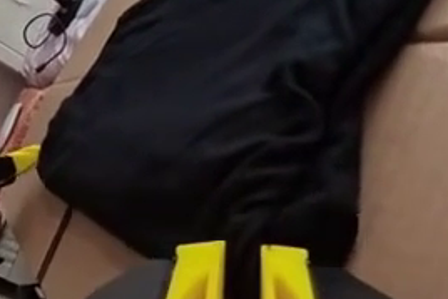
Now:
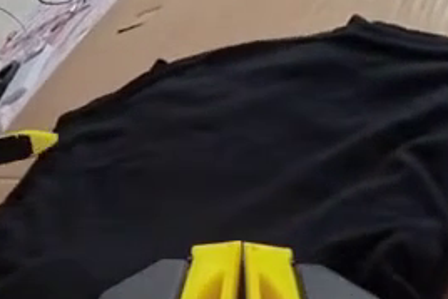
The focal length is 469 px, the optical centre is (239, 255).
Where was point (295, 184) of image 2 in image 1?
[268, 30]
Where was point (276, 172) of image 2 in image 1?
[258, 24]
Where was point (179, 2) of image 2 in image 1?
out of view
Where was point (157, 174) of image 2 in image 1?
[180, 46]
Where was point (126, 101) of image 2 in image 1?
out of view
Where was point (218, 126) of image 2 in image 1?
out of view
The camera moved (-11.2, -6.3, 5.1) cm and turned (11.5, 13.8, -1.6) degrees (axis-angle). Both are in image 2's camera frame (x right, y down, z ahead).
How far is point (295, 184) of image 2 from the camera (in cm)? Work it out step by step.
Match in image 1: (268, 30)
Lens distortion: too large to triangulate
Estimated depth ≈ 36.7 cm
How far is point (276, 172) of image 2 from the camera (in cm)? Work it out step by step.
Match in image 1: (258, 24)
Lens distortion: too large to triangulate
Estimated depth ≈ 39.0 cm
